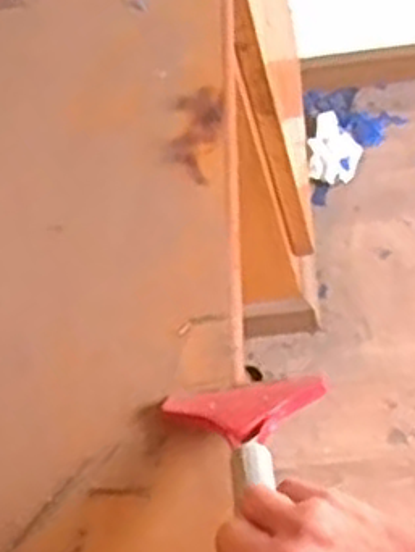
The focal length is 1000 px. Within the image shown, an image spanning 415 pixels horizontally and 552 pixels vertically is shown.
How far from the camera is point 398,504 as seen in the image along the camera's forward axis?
1314mm

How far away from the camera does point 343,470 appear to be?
4.376 feet

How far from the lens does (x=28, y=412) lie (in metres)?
0.646

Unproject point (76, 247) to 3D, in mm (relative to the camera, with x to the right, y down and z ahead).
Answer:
(-89, -20, 704)

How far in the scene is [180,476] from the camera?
60.7 centimetres

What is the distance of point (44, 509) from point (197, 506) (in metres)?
0.092

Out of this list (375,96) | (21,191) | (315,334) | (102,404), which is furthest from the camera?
(375,96)

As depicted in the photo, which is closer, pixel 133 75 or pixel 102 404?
pixel 102 404

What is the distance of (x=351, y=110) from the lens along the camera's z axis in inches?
64.86

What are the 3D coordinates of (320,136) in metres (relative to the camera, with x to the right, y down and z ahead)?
(0.183, -0.227, 1.614)

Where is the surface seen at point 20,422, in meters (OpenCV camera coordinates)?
(-0.115, 0.090, 0.643)

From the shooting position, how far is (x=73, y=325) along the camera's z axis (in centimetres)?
67.4

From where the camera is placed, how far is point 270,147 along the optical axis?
115.2 centimetres

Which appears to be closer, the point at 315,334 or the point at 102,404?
the point at 102,404

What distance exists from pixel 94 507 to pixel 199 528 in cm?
6.5

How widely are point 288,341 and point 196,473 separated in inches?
34.44

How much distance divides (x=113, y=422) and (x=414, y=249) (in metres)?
0.949

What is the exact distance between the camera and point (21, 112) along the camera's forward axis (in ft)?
2.562

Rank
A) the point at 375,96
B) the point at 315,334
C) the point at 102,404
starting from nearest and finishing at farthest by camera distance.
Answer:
the point at 102,404, the point at 315,334, the point at 375,96

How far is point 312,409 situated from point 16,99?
0.743 m

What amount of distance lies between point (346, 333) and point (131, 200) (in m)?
0.797

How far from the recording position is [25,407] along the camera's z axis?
648mm

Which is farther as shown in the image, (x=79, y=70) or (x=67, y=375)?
(x=79, y=70)
